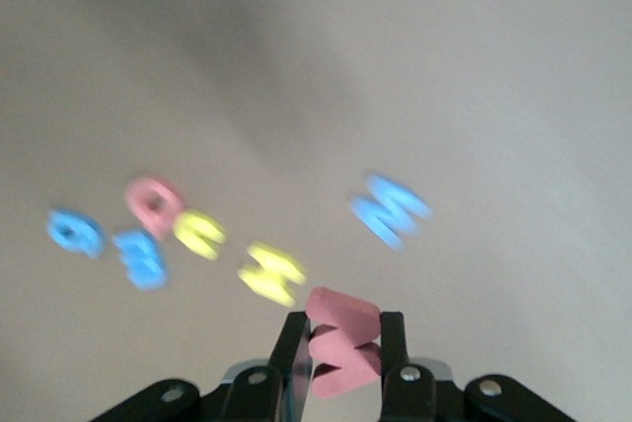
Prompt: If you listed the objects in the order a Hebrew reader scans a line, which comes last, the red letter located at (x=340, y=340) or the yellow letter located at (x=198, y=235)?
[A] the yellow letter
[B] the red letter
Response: A

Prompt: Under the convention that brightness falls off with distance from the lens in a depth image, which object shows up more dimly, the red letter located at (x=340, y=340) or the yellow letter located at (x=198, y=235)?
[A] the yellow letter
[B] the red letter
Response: A

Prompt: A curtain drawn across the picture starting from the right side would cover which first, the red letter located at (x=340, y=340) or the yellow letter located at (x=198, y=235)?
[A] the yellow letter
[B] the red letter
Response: B

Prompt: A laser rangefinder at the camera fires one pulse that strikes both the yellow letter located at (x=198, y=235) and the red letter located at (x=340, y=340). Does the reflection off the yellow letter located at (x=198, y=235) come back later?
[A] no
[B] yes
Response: B

